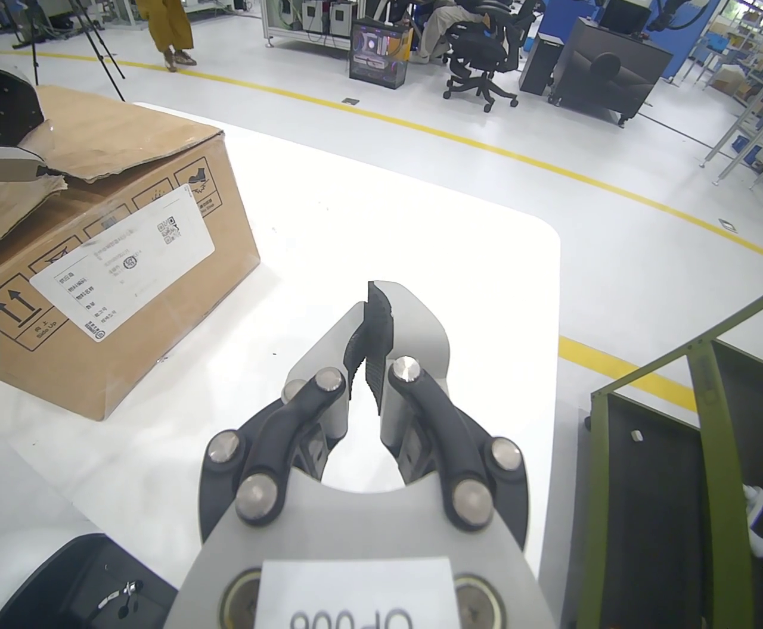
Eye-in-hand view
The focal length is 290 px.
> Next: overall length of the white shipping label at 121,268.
About 12.7 centimetres
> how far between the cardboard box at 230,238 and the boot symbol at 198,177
About 7.5 centimetres
